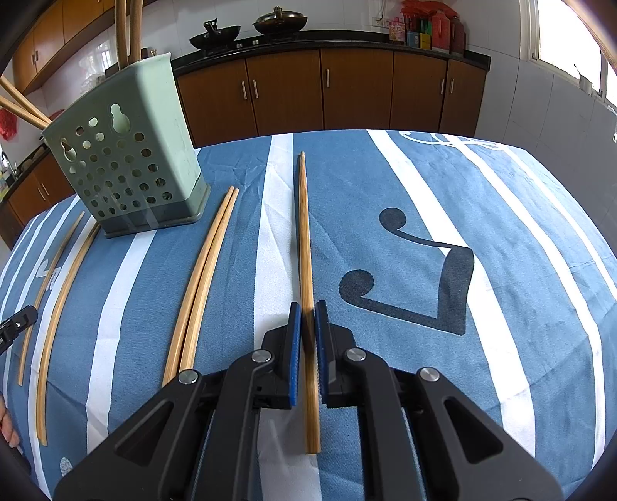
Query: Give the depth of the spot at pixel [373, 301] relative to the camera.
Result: 13.5 centimeters
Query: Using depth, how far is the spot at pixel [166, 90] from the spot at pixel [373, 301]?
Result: 20.8 centimeters
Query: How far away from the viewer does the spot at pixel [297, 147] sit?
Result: 27.1 centimeters
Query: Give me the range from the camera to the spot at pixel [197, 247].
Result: 17.3 centimeters
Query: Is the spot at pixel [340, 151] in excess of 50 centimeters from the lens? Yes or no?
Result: no
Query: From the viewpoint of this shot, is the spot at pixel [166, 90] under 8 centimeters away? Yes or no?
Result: no
